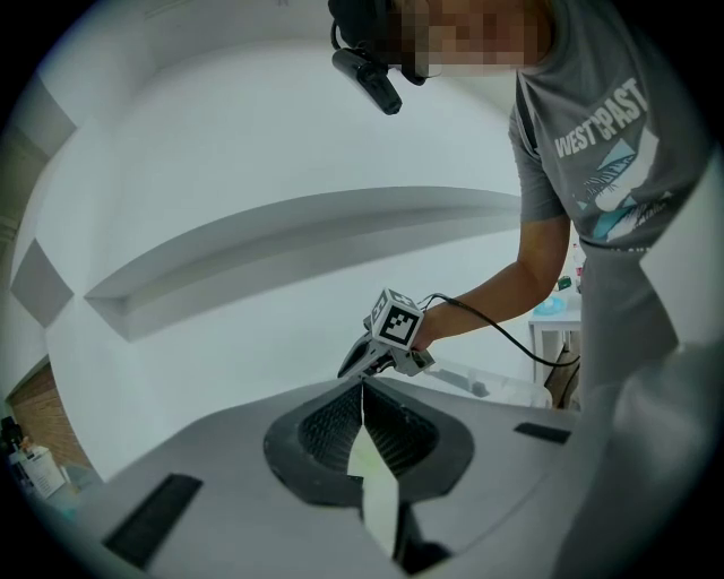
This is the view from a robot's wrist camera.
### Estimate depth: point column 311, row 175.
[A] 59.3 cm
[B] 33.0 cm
B

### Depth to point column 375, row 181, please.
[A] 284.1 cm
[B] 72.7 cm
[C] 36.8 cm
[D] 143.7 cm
C

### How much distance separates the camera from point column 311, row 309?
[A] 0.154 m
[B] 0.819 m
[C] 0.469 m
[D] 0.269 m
C

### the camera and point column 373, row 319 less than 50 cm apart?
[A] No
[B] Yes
B

